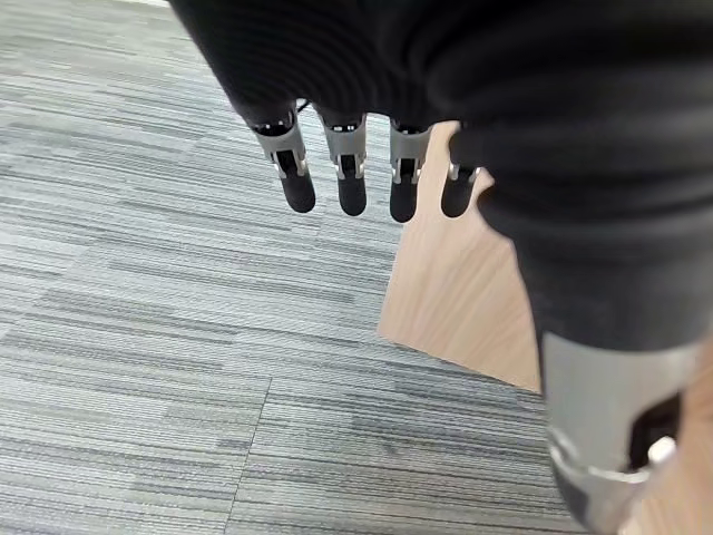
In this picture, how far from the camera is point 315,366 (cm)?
I'd say 49.3 centimetres.

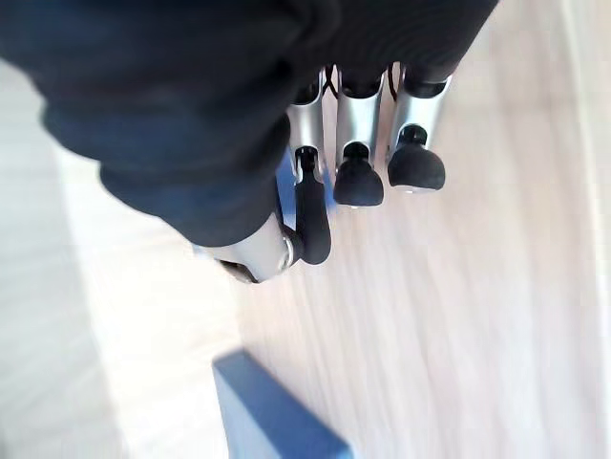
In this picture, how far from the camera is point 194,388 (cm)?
I'd say 42.3 centimetres.

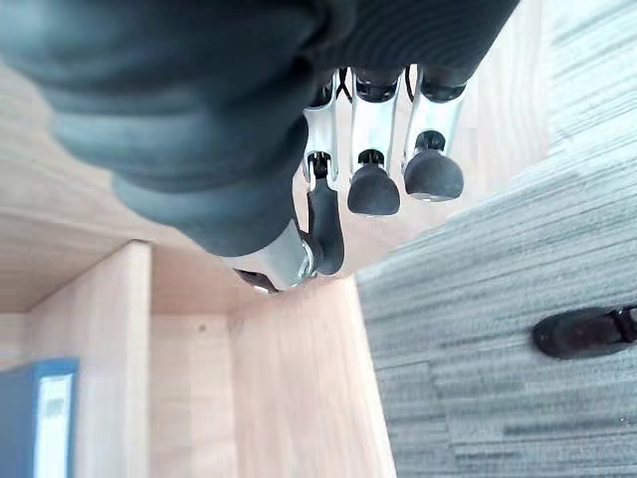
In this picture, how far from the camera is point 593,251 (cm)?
I'd say 55.6 centimetres.

